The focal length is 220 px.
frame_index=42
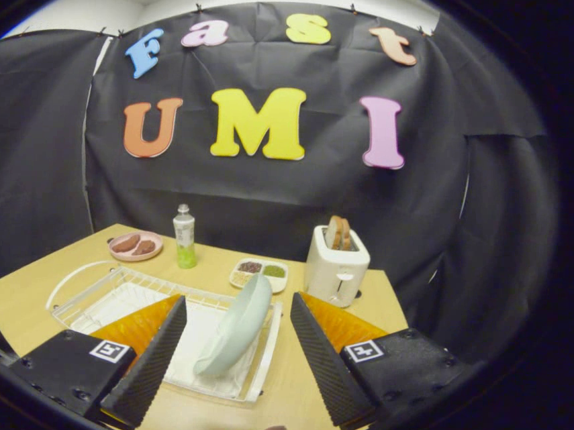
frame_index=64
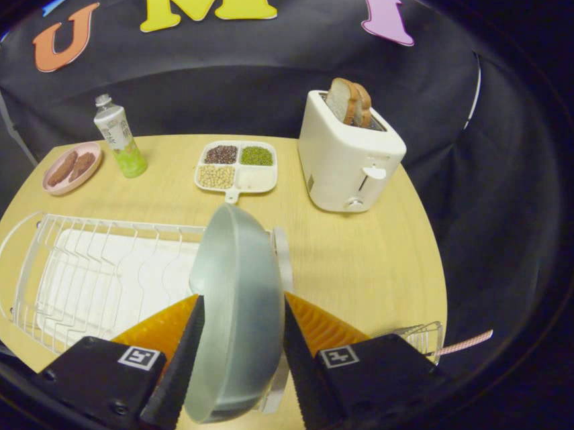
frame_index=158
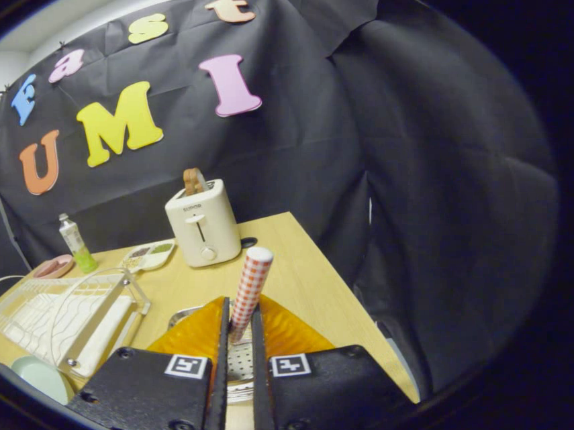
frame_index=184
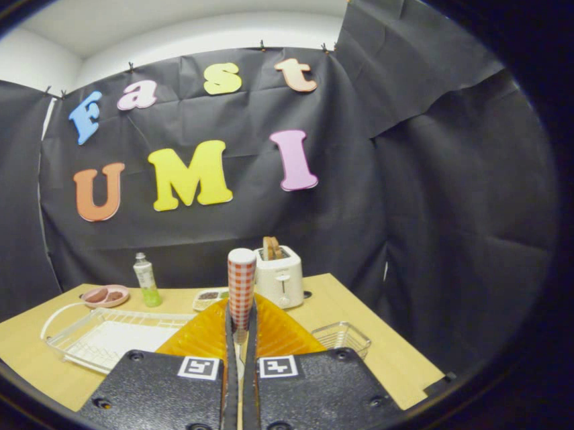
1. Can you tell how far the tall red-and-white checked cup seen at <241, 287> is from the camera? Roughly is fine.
about 4 inches
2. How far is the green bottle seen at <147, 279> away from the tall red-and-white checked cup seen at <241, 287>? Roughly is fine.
about 25 inches
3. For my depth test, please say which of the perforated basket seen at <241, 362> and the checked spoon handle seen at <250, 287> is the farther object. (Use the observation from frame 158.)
the perforated basket
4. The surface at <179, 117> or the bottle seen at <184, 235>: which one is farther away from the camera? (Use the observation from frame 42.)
the surface at <179, 117>
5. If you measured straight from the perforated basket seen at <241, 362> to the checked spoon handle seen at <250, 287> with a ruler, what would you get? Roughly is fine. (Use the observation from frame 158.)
about 6 inches
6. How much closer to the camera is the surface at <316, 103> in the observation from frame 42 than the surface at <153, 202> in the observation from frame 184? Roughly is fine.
4 inches
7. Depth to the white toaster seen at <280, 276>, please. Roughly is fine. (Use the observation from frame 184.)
about 22 inches
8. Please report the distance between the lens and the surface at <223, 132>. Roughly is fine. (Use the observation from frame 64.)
about 23 inches
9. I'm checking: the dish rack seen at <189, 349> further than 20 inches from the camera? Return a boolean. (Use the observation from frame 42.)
false
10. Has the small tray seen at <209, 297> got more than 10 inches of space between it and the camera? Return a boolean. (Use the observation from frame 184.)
true
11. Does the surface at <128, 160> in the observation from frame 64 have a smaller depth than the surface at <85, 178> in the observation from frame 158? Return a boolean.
true
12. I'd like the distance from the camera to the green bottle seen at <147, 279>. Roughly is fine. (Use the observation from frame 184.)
about 22 inches
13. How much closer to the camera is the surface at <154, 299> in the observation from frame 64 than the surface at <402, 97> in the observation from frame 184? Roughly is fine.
16 inches
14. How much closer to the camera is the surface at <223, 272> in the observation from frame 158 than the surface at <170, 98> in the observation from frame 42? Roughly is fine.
10 inches
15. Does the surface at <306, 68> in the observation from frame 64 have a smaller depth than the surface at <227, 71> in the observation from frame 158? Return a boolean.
true
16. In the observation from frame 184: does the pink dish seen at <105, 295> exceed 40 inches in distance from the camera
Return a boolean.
false
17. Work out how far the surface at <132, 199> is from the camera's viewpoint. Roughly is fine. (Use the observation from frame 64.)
about 14 inches
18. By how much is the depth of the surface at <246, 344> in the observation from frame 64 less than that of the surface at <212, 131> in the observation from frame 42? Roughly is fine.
25 inches
